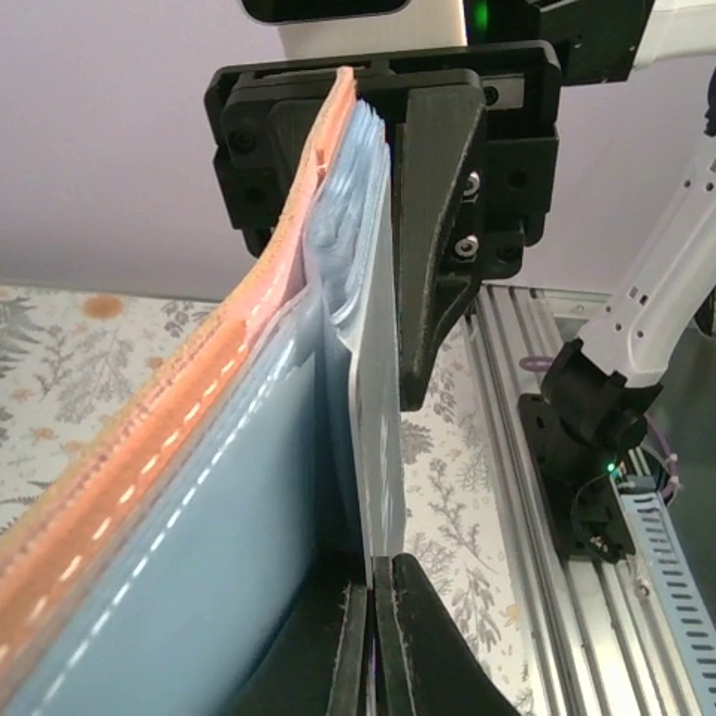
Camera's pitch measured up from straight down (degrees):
49 deg
